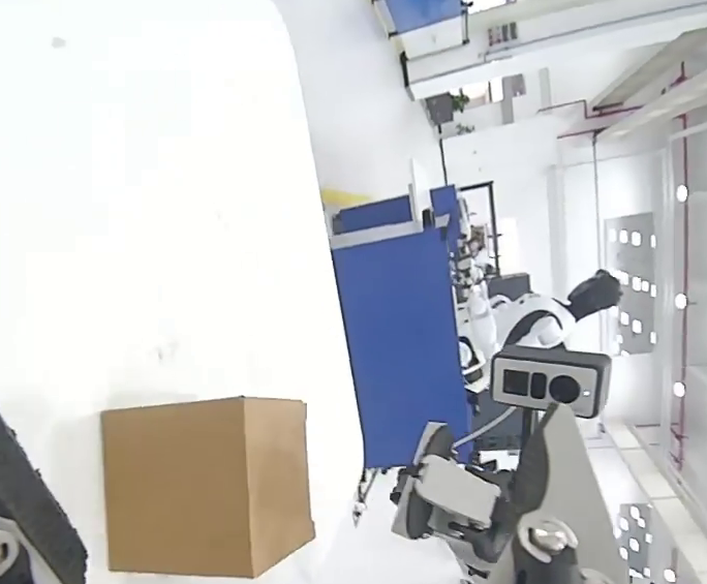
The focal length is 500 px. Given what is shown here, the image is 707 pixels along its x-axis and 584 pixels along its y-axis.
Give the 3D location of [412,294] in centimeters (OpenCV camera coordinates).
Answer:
(14.0, 0.8, 121.2)

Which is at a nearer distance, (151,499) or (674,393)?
(151,499)

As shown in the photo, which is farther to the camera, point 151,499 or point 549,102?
point 549,102

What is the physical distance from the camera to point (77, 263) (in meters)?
0.23

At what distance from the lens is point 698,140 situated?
7.09 m

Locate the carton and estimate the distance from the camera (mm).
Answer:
(205, 486), 207 mm

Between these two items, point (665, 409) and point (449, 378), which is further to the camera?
point (665, 409)

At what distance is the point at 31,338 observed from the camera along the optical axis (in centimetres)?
19.8

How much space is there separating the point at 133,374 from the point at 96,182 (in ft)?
0.34

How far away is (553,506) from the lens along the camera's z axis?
9.4 centimetres

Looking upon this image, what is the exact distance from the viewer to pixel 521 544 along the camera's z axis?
8.3cm

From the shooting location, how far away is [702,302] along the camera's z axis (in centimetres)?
691.6

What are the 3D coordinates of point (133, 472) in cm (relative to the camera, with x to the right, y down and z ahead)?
(-10.4, 8.4, 21.5)

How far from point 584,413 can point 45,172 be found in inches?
12.44

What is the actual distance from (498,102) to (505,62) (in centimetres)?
88.8

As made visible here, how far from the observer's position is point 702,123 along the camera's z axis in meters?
6.99

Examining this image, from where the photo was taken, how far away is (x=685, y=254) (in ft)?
23.20

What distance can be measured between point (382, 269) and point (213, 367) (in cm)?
90.2
